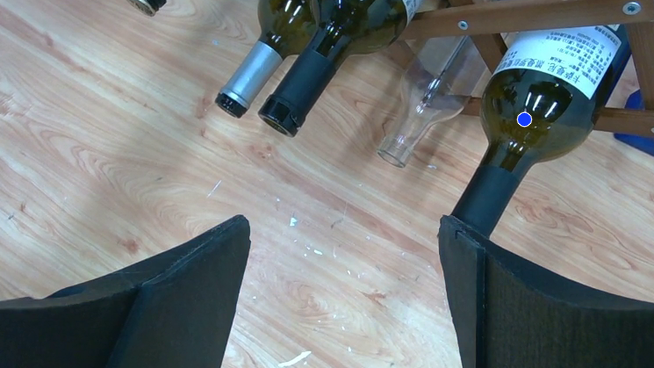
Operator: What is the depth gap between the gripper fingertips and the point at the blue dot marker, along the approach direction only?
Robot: 3.9 inches
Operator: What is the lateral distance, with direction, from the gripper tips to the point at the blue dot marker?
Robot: 4.3 inches right
